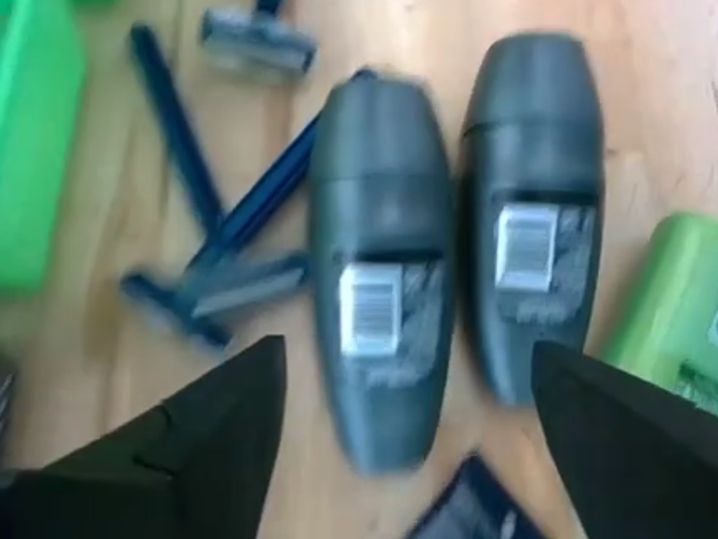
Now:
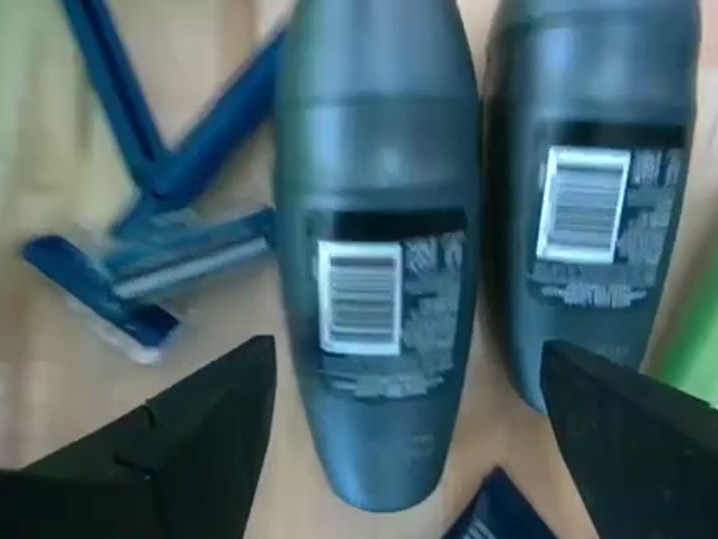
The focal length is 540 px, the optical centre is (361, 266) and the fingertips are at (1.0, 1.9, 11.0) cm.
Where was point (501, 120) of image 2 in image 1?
[468, 190]
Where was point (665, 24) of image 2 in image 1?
[580, 124]
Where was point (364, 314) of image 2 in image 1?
[373, 326]
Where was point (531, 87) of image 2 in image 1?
[489, 167]
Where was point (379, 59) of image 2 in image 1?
[383, 147]
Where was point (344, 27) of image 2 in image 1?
[359, 126]
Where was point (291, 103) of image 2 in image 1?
[321, 178]
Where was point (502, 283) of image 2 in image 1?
[472, 306]
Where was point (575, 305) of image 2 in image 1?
[524, 323]
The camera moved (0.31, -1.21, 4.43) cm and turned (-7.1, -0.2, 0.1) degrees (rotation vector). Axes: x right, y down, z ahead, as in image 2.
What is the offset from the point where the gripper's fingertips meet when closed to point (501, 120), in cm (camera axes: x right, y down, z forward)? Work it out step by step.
In image 1: (468, 190)
Lens distortion: small
With the camera's turn undone = (468, 190) rotated by (7.1, 0.2, -0.1) degrees = (473, 120)
Shift in x = 473 − 501 = -28 px
Pixels from centre = 473 − 361 = 112 px
Depth = (focal length × move right − pixels from centre × move ahead) / shift = (540 × 0.31 − 112 × 4.43) / (-28) = (167.4 − 496.16) / (-28) = -328.76 / (-28) = 11.7 cm
Right of the camera = (x − centre x) × depth / focal length = (501 − 361) × 11.7 / 540 = 3.0 cm
Down from the camera = (y − centre y) × depth / focal length = (120 − 266) × 11.7 / 540 = -3.2 cm
Offset = (right, down, depth) − fingertips = (3.0, -3.2, 11.7) − (1.0, 1.9, 11.0) = (2.0, -5.1, 0.7) cm
Between the fingers? no
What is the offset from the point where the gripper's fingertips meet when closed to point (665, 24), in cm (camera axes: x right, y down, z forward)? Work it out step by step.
In image 1: (580, 124)
Lens distortion: small
With the camera's turn undone = (580, 124) rotated by (7.1, 0.2, -0.1) degrees = (591, 49)
Shift in x = 591 − 665 = -74 px
Pixels from centre = 591 − 361 = 230 px
Depth = (focal length × move right − pixels from centre × move ahead) / shift = (540 × 0.31 − 230 × 4.43) / (-74) = (167.4 − 1018.9) / (-74) = -851.5 / (-74) = 11.5 cm
Right of the camera = (x − centre x) × depth / focal length = (665 − 361) × 11.5 / 540 = 6.5 cm
Down from the camera = (y − centre y) × depth / focal length = (24 − 266) × 11.5 / 540 = -5.2 cm
Offset = (right, down, depth) − fingertips = (6.5, -5.2, 11.5) − (1.0, 1.9, 11.0) = (5.5, -7.1, 0.5) cm
Between the fingers? no
